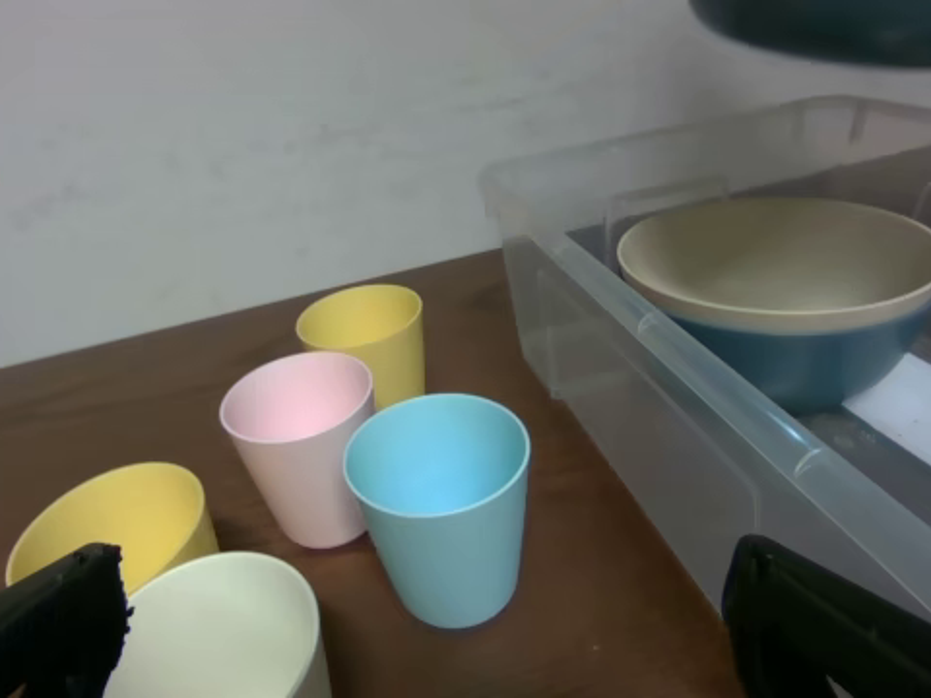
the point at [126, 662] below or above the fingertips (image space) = below
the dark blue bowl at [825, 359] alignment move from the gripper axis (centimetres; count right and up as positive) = (21, -7)
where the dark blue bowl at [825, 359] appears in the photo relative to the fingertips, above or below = above
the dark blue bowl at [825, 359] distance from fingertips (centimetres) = 31
